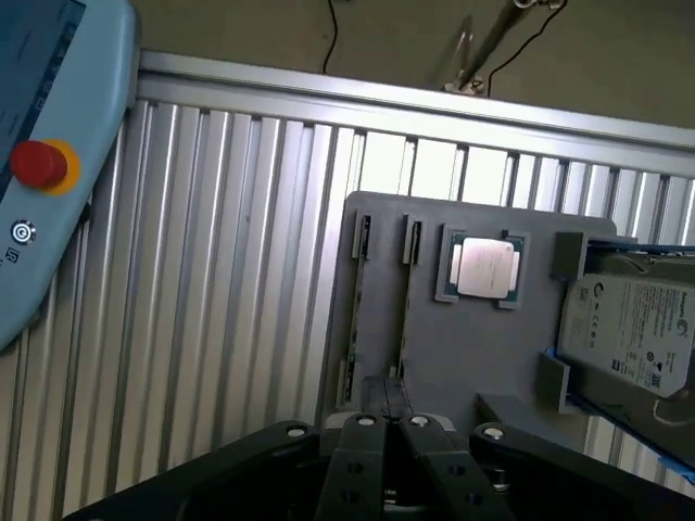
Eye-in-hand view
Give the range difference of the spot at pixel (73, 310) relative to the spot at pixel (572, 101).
-33.2 in

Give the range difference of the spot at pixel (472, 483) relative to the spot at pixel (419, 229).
-8.8 in

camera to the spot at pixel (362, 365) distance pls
12.9 in

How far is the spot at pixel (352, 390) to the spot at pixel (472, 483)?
9.5 in

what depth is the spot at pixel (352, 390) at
12.3 in

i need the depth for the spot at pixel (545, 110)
12.8 in

